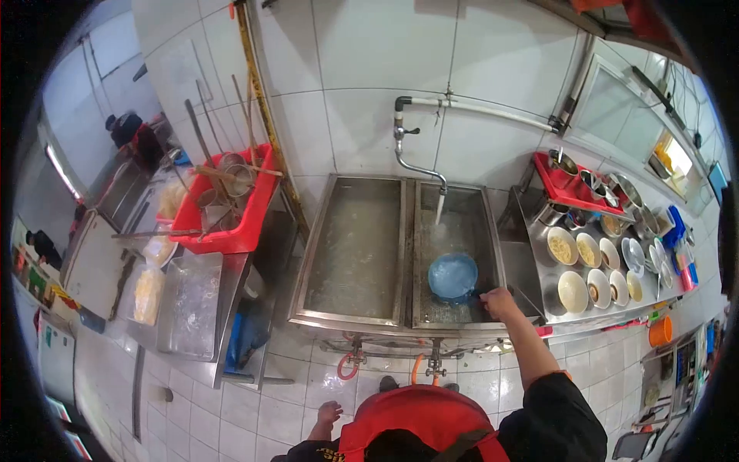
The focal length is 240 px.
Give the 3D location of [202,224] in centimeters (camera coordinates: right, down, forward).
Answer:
(-60.9, -5.5, 67.4)

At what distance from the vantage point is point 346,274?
2.406 feet

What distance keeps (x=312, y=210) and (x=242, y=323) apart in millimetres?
647

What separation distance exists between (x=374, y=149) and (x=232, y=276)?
26.18 inches

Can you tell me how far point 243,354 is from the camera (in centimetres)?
78.4

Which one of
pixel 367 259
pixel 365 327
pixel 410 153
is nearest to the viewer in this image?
pixel 365 327

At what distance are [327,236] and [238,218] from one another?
0.308 m

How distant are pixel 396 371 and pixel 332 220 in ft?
3.168

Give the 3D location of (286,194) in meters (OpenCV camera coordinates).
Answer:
(-0.399, -0.203, 0.998)

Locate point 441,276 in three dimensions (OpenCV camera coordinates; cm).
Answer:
(21.4, 11.7, 74.0)

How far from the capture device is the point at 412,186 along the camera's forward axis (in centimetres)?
89.4

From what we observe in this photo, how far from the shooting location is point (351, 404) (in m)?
1.114

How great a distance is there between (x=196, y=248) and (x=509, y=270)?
1176 millimetres

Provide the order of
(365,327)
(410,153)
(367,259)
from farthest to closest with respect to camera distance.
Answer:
(410,153) → (367,259) → (365,327)

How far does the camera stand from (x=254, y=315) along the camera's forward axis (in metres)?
0.916

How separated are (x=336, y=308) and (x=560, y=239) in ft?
2.732

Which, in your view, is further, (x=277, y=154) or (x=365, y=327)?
(x=277, y=154)

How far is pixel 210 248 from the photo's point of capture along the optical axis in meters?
0.605

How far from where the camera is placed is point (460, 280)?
72.4 cm

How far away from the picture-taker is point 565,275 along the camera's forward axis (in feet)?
1.928

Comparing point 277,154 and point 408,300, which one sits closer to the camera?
point 408,300

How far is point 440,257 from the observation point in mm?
773

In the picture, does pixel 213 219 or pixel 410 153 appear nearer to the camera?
pixel 213 219
